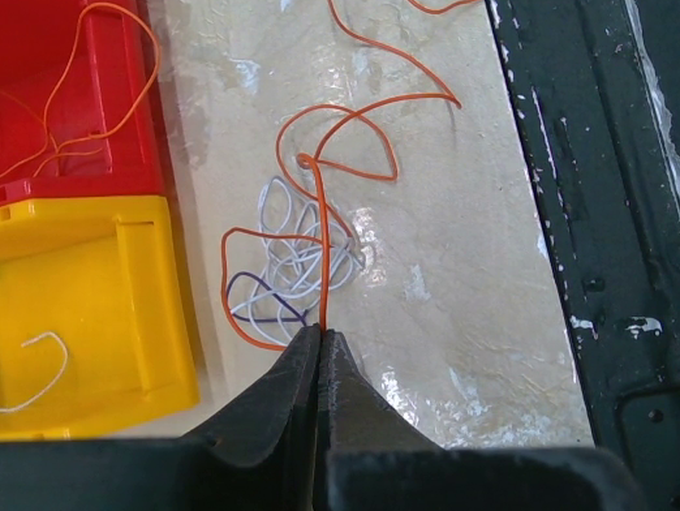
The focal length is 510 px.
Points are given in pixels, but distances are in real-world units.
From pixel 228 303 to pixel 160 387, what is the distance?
0.203ft

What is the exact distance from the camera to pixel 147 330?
0.898ft

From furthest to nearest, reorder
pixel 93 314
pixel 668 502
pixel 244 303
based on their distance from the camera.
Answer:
pixel 93 314, pixel 244 303, pixel 668 502

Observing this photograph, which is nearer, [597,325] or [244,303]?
[597,325]

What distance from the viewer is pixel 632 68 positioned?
24.4 centimetres

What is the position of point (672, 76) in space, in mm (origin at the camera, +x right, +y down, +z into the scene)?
(159, -86, 238)

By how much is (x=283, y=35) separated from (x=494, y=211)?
16.1cm

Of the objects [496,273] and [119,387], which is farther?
[119,387]

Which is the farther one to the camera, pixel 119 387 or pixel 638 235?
pixel 119 387

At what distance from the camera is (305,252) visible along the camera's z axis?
0.294 meters

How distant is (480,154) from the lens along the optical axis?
269 millimetres

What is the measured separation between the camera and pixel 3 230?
26.0cm

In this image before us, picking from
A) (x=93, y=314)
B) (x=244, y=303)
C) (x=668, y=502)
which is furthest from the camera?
(x=93, y=314)

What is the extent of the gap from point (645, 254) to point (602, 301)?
3.0 cm

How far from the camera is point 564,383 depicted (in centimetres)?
25.4

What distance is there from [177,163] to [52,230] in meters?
0.081

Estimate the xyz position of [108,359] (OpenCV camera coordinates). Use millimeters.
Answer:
(-147, 66, 324)

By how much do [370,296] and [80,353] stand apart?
19.6cm

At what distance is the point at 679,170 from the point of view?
23.6cm

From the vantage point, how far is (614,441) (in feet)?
0.805

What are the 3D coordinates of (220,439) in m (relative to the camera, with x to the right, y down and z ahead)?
(-0.017, 0.026, 0.073)

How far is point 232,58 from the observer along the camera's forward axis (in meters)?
0.309

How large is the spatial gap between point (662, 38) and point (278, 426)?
26.4 centimetres
